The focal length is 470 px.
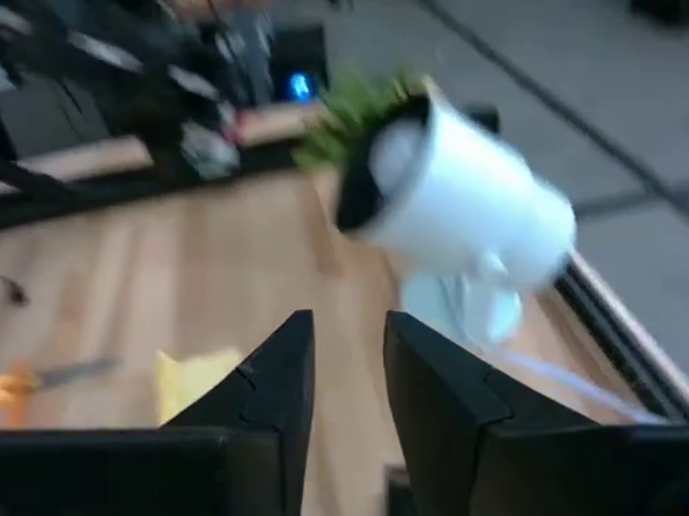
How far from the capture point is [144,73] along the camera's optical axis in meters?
0.354

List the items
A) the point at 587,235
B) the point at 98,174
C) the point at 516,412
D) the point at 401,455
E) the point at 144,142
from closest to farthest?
the point at 516,412, the point at 401,455, the point at 144,142, the point at 98,174, the point at 587,235

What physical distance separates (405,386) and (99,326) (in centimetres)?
44.6

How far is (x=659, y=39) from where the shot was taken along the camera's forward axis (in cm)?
273.7

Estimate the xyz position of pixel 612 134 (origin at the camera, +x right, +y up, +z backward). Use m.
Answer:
(1.164, 0.542, -2.097)

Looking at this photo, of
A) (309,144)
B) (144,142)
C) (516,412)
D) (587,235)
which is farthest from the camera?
(587,235)

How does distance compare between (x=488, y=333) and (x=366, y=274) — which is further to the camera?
(x=366, y=274)

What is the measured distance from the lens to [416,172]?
0.903 ft

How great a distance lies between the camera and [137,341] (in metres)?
0.435

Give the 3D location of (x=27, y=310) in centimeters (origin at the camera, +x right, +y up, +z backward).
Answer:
(-34.1, -5.7, -47.9)

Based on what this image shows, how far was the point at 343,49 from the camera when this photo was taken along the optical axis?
10.241ft

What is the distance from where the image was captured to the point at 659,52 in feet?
8.594

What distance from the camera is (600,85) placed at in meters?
2.428

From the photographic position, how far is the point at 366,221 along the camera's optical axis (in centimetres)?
33.2

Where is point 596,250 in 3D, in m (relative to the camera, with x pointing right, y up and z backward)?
(0.835, 0.027, -1.604)

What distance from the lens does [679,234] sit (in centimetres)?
162.4

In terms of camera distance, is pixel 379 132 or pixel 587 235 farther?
pixel 587 235

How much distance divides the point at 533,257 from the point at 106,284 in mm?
425

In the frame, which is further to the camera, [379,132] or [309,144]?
[309,144]

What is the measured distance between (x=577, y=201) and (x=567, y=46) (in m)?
1.511

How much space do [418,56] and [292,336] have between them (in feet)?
10.297

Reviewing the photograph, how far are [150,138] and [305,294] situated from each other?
0.959 feet

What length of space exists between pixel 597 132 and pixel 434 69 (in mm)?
1033
